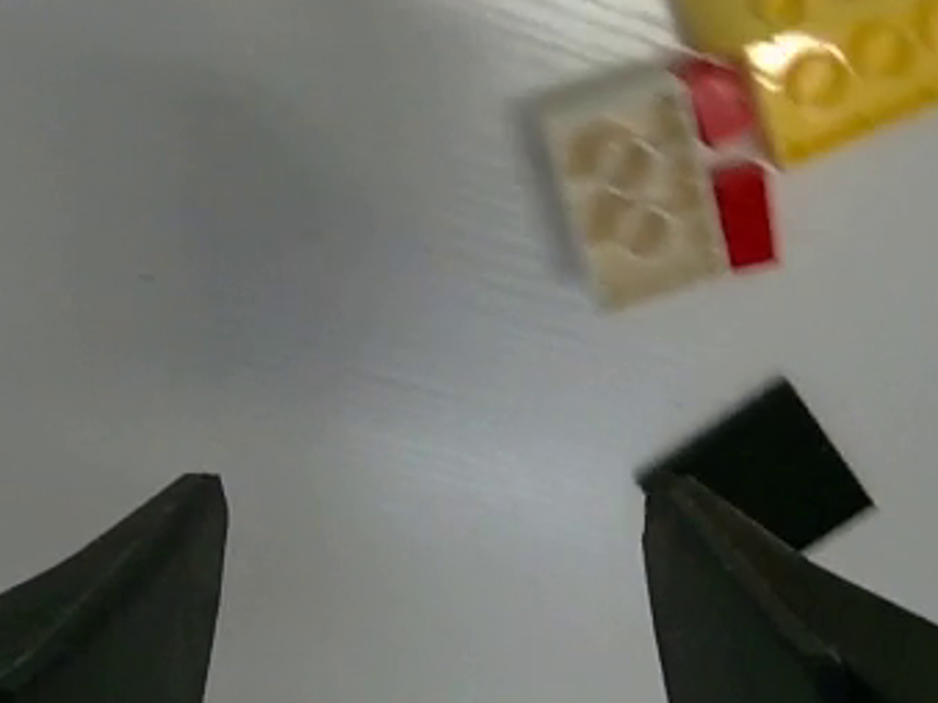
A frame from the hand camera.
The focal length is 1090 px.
Input: During a right-to-left gripper sweep in the camera's view, is the black square reached after or before the gripper's present spot?
Output: before
Input: To centre the black square by trimming the frame, which side should I trim, right or left?
Output: left
Input: Would the red lego at column 742, row 186 get closer to the centre if the camera's view shifted right?
Output: yes
Input: Calling sorted(objects, key=lambda o: o.y) on pixel coordinates with y pointing down, which is first, the red lego at column 742, row 186 or the black square?
Output: the red lego
